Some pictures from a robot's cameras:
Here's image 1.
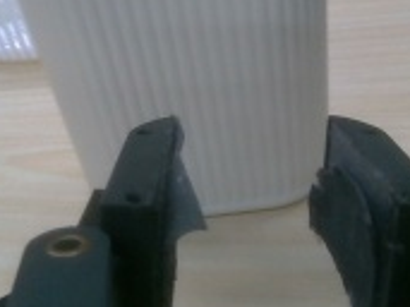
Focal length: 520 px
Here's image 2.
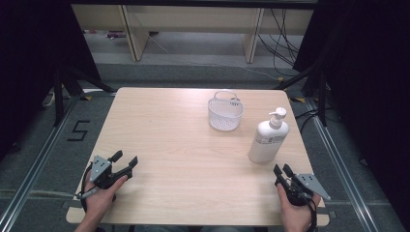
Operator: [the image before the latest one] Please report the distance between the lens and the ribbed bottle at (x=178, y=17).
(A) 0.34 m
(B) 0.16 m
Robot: (B)
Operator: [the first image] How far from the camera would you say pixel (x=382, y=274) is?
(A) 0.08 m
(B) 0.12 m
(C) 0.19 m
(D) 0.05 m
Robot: (A)
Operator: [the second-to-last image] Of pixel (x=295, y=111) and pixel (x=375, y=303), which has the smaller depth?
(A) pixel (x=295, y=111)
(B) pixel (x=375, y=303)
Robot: (B)
